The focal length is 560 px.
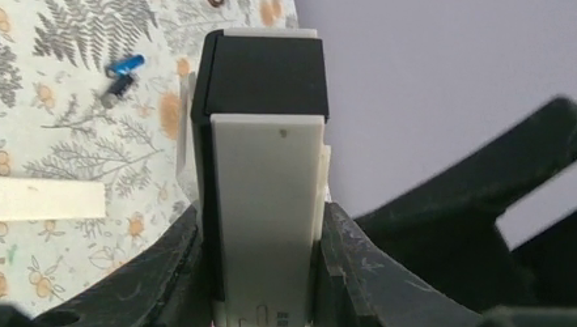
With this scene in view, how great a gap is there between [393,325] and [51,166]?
1.226ft

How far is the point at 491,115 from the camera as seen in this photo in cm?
80.8

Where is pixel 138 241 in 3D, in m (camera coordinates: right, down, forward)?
(-0.126, 0.065, 0.469)

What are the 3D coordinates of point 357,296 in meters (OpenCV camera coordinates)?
(0.010, 0.019, 0.083)

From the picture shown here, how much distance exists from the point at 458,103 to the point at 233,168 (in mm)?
773

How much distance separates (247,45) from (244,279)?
4.9cm

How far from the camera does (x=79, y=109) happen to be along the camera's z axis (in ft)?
1.395

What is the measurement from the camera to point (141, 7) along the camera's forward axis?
50.9cm

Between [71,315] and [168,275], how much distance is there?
0.78 inches

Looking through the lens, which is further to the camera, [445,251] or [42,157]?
[42,157]

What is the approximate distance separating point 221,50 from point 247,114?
0.058 feet

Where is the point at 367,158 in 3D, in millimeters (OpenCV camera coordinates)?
(122, -8, 887)

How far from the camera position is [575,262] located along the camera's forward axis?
203 millimetres

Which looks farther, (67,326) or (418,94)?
(418,94)

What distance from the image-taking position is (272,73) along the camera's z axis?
0.100m

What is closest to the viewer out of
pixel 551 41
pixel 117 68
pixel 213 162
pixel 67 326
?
pixel 67 326

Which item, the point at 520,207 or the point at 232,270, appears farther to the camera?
the point at 520,207

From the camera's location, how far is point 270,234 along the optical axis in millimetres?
110

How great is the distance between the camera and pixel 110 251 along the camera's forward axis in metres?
0.440

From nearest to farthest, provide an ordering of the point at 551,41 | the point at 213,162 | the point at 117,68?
the point at 213,162 < the point at 117,68 < the point at 551,41

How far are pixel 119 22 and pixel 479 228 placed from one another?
375mm

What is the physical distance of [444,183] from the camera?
19.9 cm

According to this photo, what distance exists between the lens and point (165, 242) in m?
0.107
